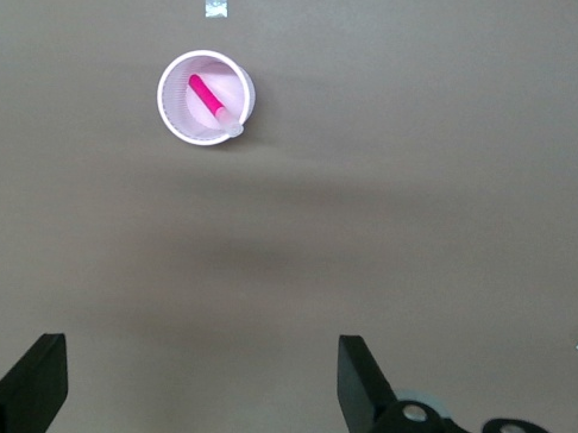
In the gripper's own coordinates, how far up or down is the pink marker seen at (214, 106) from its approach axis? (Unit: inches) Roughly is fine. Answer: 4 in up
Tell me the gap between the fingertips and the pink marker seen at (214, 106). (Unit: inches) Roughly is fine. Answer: 13 in
